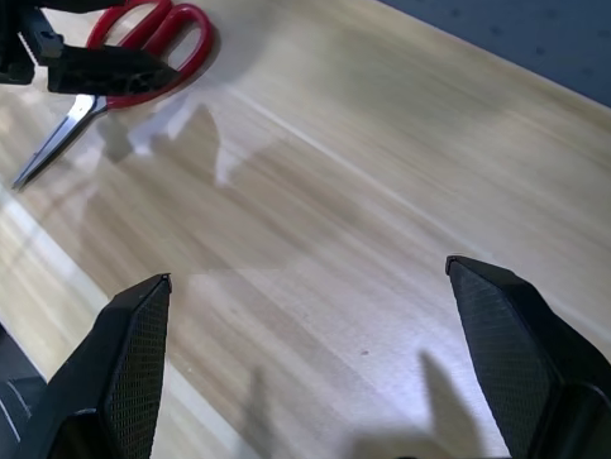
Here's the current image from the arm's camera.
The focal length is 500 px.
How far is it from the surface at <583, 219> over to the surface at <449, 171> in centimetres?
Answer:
6 centimetres
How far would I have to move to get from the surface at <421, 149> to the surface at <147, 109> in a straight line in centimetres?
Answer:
17 centimetres
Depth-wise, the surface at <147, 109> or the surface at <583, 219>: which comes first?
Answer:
the surface at <583, 219>
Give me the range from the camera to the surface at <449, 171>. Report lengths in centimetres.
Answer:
25 centimetres
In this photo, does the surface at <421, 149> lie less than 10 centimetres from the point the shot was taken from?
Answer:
no
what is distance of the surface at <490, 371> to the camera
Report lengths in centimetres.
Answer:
11 centimetres
